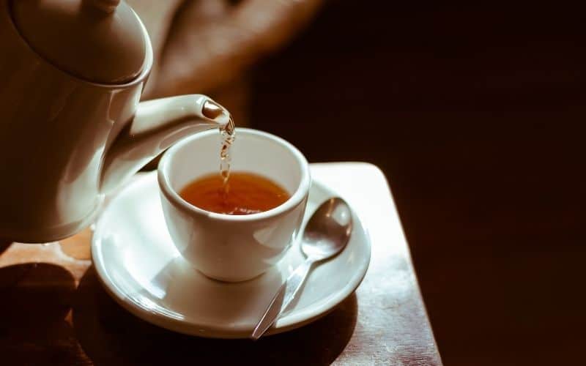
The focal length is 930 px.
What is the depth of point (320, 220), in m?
0.548
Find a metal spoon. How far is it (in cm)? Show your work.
Location: (315, 249)
Opposite edges: (255, 339), (346, 203)
Span in the image = √((346 − 255)² + (339 − 203)²) = 164 px
Actual span ≈ 9.4 cm
Depth = focal length × actual span ÷ span in the image = 930 × 9.4 ÷ 164 = 53.3 cm
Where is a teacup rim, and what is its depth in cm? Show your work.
Location: (225, 217)
Opposite edges: (157, 176), (310, 183)
Span in the image = √((310 − 157)² + (183 − 176)²) = 153 px
Actual span ≈ 8.1 cm
Depth = focal length × actual span ÷ span in the image = 930 × 8.1 ÷ 153 = 49.2 cm
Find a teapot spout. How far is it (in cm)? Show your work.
Location: (157, 134)
Opposite edges: (102, 170), (210, 99)
Span in the image = √((210 − 102)² + (170 − 99)²) = 129 px
Actual span ≈ 6.8 cm
Depth = focal length × actual span ÷ span in the image = 930 × 6.8 ÷ 129 = 49.0 cm
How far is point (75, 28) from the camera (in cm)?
43.7
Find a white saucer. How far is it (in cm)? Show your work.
Location: (197, 295)
Opposite edges: (91, 253), (351, 293)
Span in the image = √((351 − 91)² + (293 − 253)²) = 263 px
Actual span ≈ 14.2 cm
Depth = focal length × actual span ÷ span in the image = 930 × 14.2 ÷ 263 = 50.2 cm
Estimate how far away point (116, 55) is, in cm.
44.9
